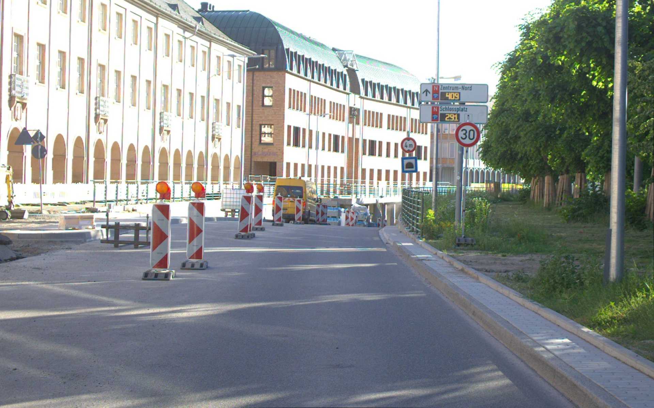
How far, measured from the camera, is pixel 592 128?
42.6 m

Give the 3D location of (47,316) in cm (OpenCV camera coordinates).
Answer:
(-313, 130, 1316)

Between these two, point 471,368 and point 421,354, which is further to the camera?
point 421,354

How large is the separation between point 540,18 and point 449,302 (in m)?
49.3

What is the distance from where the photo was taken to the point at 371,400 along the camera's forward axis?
8477mm

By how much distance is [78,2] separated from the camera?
63.2m

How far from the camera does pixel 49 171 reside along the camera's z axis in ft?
198

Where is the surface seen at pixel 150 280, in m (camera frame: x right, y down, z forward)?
(-2.69, 1.23, 17.93)

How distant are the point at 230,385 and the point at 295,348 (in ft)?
7.32

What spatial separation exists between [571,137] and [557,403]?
4265 centimetres

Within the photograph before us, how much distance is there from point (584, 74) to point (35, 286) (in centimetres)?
2751

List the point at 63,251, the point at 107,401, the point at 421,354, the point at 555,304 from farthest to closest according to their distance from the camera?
the point at 63,251 → the point at 555,304 → the point at 421,354 → the point at 107,401

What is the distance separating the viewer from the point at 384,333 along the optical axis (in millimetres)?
12198

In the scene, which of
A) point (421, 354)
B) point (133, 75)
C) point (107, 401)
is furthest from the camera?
point (133, 75)

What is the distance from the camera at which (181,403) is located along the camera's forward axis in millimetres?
8217

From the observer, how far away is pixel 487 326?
42.3 feet

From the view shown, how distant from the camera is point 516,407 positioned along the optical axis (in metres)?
8.19

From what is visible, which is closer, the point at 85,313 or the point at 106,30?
the point at 85,313

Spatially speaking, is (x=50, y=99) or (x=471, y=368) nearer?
(x=471, y=368)

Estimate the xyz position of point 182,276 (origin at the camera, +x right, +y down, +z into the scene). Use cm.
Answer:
(-223, 119, 1821)

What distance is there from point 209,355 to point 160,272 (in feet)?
26.3

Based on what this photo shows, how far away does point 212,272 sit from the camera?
20.3 metres

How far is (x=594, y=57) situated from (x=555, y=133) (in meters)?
14.5
